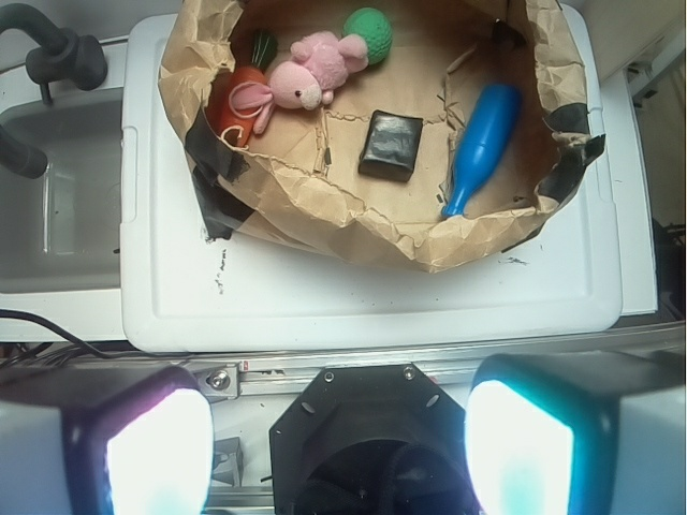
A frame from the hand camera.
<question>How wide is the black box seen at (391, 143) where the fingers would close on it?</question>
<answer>0.040 m</answer>
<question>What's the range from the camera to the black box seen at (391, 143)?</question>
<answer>0.268 m</answer>
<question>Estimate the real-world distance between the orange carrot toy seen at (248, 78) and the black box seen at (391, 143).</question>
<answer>0.120 m</answer>
